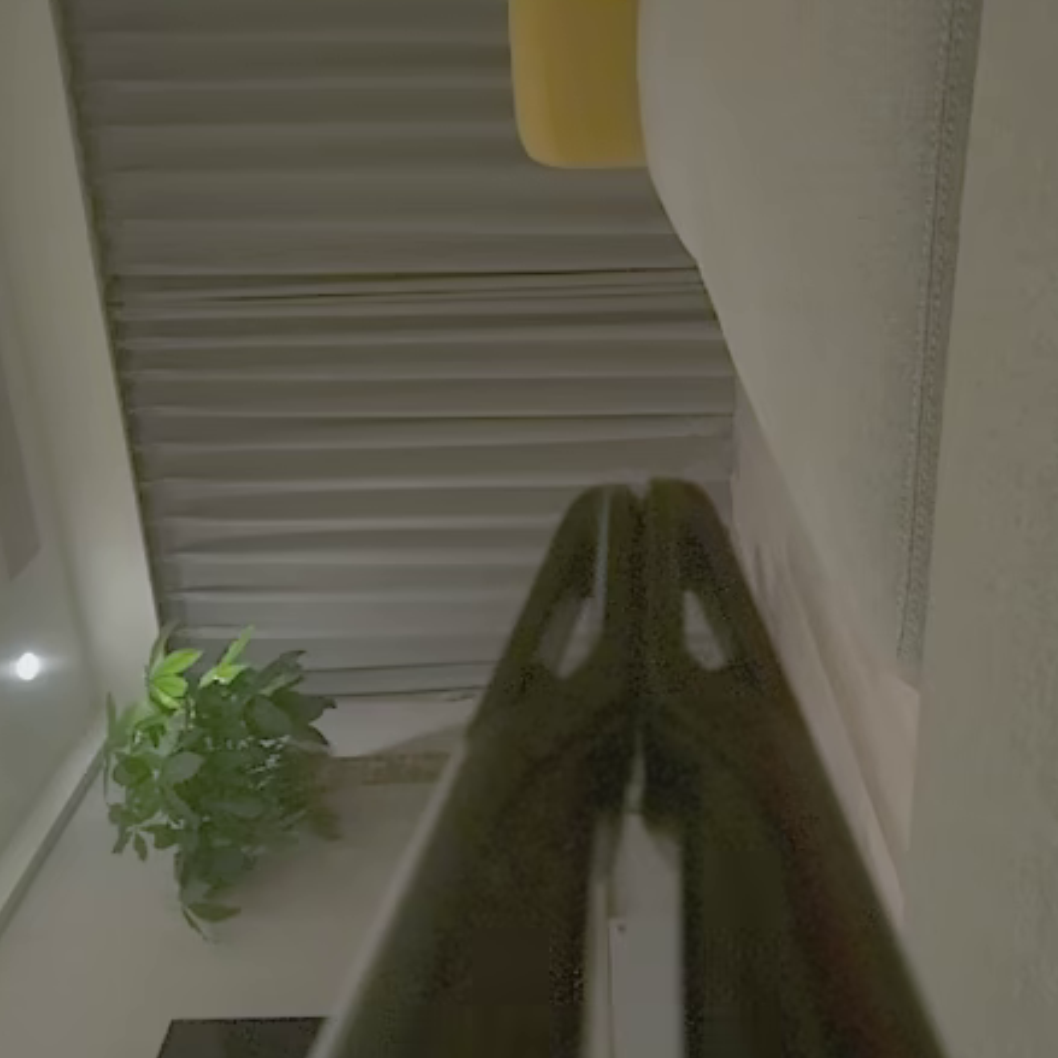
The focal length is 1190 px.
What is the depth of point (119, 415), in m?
3.909
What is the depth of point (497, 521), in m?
4.102
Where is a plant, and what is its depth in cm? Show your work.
Location: (213, 755)
Edges: (116, 840), (306, 692)
Size in pixels = √((306 − 116)² + (840 − 692)²) = 241 px
Actual size ≈ 72.9 cm
Depth = focal length × actual size ÷ size in pixels = 1190 × 72.9 ÷ 241 = 360.0 cm
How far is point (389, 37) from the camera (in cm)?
353.9
